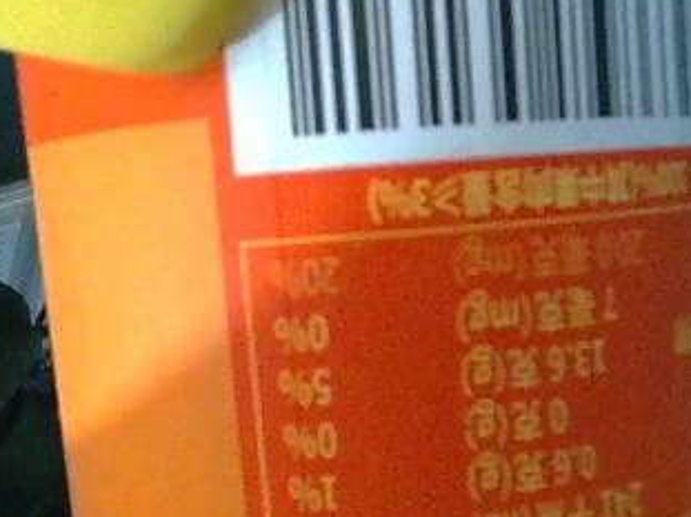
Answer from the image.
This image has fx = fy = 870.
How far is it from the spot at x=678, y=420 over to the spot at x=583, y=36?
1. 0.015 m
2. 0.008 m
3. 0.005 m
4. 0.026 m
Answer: 4
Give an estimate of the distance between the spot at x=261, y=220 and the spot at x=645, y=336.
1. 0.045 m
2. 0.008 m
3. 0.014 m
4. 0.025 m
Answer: 4
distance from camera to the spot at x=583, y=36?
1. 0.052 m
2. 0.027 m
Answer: 1
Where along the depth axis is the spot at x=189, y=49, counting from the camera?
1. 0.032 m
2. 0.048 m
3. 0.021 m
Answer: 2
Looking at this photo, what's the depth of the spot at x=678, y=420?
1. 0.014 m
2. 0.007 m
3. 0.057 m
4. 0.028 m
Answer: 3
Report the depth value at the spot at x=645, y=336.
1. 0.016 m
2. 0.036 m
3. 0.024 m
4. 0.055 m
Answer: 4
